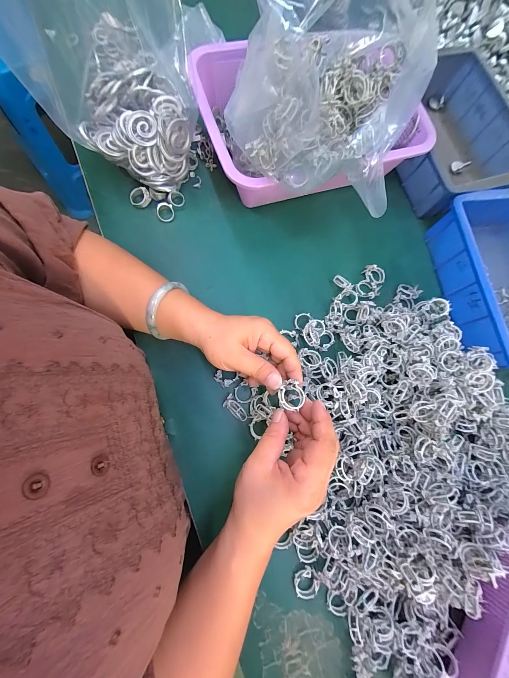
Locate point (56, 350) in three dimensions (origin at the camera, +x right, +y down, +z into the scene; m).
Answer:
(-0.135, 0.008, 0.180)

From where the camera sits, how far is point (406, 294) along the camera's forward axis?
378 millimetres

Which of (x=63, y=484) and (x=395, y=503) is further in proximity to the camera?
(x=395, y=503)

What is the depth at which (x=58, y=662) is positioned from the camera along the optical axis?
0.126 meters

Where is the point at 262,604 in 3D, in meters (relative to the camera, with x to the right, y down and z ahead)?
(0.009, 0.291, 0.287)

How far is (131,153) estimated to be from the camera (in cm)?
33.2

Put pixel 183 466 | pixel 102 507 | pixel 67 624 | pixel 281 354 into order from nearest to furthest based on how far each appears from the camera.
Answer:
pixel 67 624 < pixel 102 507 < pixel 281 354 < pixel 183 466

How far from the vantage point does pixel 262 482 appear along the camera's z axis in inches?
8.28

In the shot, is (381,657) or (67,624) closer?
(67,624)

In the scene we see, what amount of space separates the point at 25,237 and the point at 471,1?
0.839m

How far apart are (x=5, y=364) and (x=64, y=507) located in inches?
3.55

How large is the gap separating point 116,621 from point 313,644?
257mm

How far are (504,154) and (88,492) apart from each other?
2.252ft

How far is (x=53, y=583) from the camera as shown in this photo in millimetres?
136

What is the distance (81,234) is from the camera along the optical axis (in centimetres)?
28.9

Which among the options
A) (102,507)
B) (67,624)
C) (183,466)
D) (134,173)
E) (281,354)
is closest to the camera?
(67,624)

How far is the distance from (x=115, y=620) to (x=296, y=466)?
0.141 metres

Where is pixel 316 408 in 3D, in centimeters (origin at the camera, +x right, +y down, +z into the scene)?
(5.4, 6.1, 23.0)

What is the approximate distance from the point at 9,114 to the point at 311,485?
124.7cm

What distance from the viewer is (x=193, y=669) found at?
0.200 meters

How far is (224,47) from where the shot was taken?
1.148ft

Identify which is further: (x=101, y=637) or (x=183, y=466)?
(x=183, y=466)

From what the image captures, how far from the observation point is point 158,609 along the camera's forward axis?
180mm
